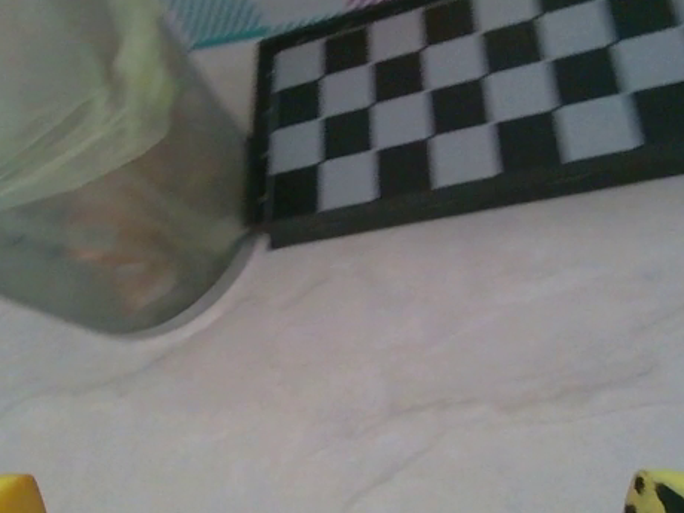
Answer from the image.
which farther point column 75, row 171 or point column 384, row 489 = Point column 384, row 489
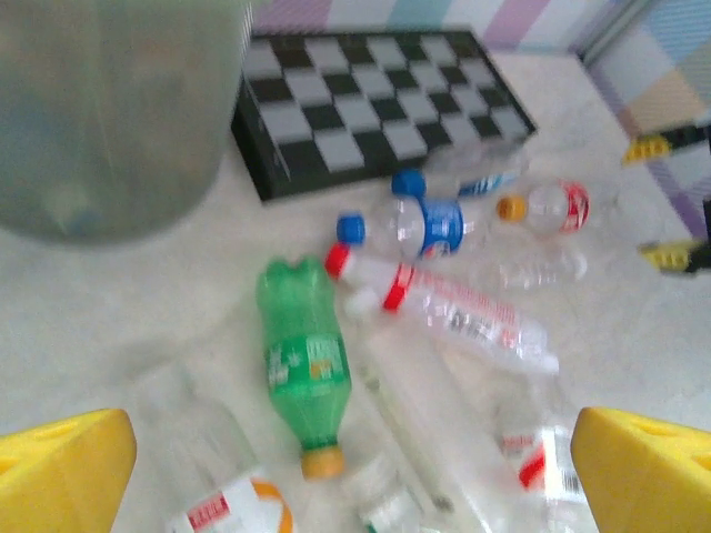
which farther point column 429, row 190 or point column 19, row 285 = Point column 429, row 190
